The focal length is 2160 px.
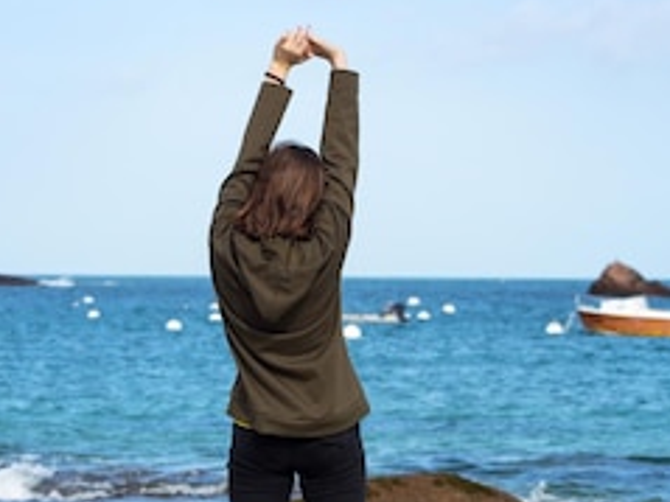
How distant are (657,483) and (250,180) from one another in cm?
1731

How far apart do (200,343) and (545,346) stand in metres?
11.7

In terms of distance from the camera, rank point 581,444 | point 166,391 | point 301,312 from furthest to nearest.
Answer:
point 166,391
point 581,444
point 301,312

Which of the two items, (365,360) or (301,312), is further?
(365,360)

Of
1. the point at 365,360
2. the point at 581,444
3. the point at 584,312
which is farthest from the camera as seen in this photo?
the point at 584,312

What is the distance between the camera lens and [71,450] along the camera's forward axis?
28813 mm

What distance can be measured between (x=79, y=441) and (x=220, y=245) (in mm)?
24175

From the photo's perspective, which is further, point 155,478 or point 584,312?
point 584,312

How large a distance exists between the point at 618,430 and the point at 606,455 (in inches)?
183

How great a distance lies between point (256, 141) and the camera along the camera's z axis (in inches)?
259

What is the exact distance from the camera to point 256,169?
652 centimetres

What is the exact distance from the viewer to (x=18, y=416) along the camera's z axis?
34.7 m

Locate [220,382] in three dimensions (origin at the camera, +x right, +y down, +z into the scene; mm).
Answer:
(-2478, 2840, 46564)

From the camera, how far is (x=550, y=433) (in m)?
32.1

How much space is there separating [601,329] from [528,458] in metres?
51.7

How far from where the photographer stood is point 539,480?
23.9 meters

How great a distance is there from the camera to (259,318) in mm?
6353

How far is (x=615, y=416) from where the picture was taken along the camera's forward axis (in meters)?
35.3

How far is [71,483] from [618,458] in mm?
7610

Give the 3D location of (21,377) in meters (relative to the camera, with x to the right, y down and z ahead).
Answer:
(-6.85, 2.75, 47.09)

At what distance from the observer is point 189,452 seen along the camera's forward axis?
2850 centimetres

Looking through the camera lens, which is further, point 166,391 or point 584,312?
point 584,312

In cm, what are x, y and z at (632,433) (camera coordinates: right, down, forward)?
(439, 269, 3189)
